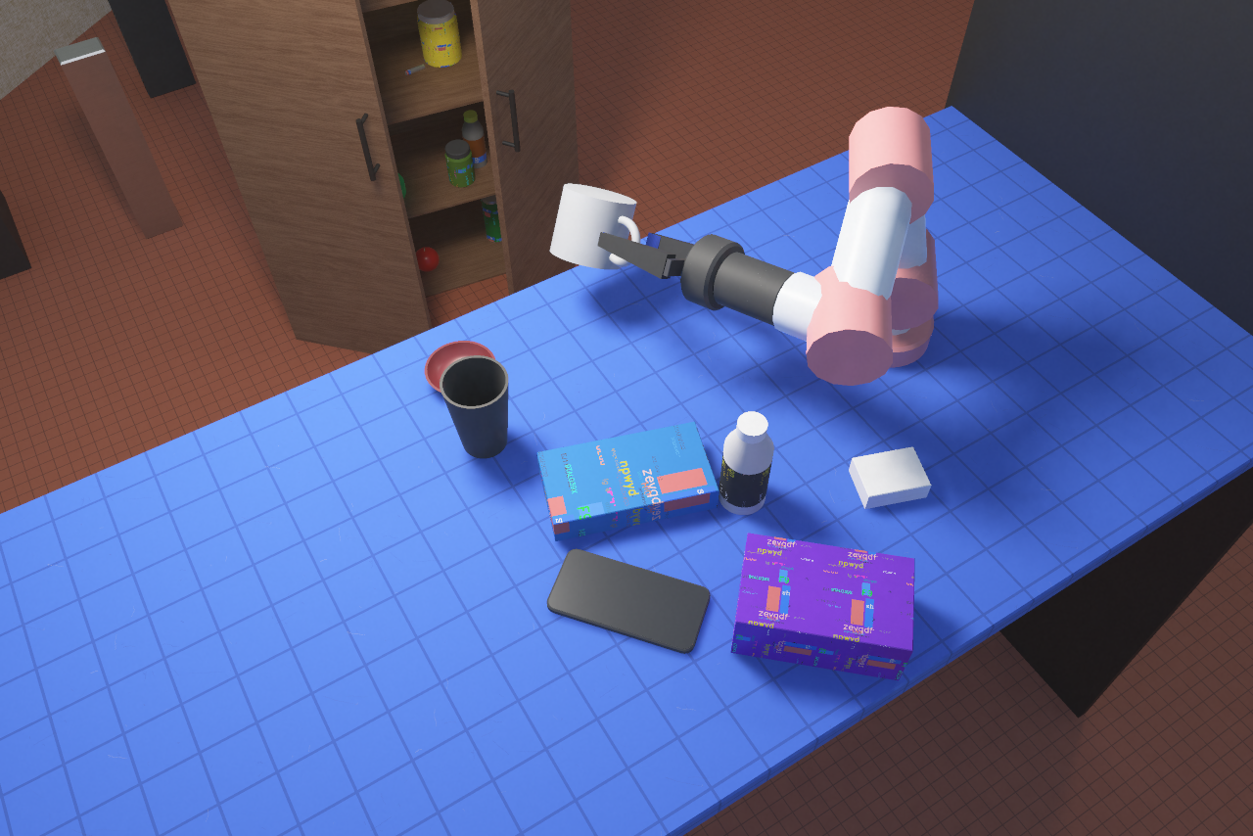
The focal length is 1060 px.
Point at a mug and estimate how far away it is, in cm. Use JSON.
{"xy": [588, 223], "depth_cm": 118.9}
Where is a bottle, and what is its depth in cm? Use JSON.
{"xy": [746, 465], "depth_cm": 105.2}
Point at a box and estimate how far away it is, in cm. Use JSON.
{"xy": [626, 481], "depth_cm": 110.8}
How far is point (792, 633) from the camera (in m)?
0.972
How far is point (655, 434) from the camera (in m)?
1.145
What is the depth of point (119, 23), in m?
2.886
